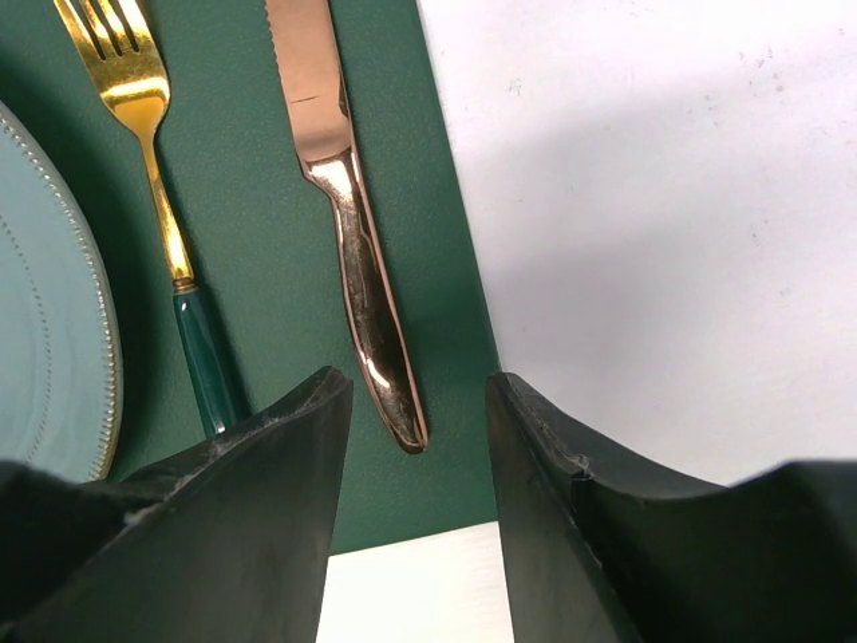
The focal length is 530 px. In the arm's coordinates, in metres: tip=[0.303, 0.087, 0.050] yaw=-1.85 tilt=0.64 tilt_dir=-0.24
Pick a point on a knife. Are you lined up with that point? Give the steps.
Knife: at (301, 26)
Going straight down, the gripper lands at: (421, 345)
Gap right in the picture ≈ -0.036 m
Gap up in the picture ≈ 0.102 m
Picture right, in the arm's axes = (cos(yaw), sin(yaw)) = (cos(-1.85), sin(-1.85)) = (-0.276, -0.961)
Picture up, in the arm's axes = (-sin(yaw), cos(yaw)) = (0.961, -0.276)
Move = gap right × picture right + gap up × picture up = -0.036 × (-0.276, -0.961) + 0.102 × (0.961, -0.276) = (0.108, 0.006) m
Target = tip + move = (0.303, 0.087) + (0.108, 0.006) = (0.411, 0.093) m
Distance to move = √(0.108² + 0.006²) = 0.108 m
Lined up (within 0.02 m)? 0.108 ≥ 0.02, so no
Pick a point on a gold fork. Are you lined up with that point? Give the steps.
Gold fork: at (117, 50)
Going straight down, the gripper lands at: (421, 345)
Gap right in the picture ≈ -0.095 m
Gap up in the picture ≈ 0.095 m
Picture right, in the arm's axes = (cos(yaw), sin(yaw)) = (cos(-1.85), sin(-1.85)) = (-0.276, -0.961)
Picture up, in the arm's axes = (-sin(yaw), cos(yaw)) = (0.961, -0.276)
Move = gap right × picture right + gap up × picture up = -0.095 × (-0.276, -0.961) + 0.095 × (0.961, -0.276) = (0.118, 0.065) m
Target = tip + move = (0.303, 0.087) + (0.118, 0.065) = (0.421, 0.152) m
Distance to move = √(0.118² + 0.065²) = 0.135 m
Lined up (within 0.02 m)? 0.135 ≥ 0.02, so no
